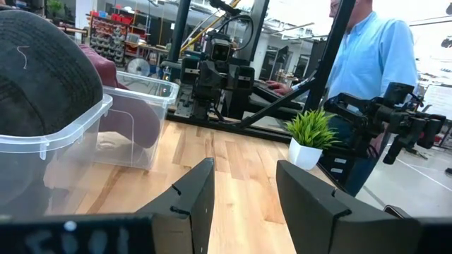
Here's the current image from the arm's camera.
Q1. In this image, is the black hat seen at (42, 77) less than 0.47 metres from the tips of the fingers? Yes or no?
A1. Yes.

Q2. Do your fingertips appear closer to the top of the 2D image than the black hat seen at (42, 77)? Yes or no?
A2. No.

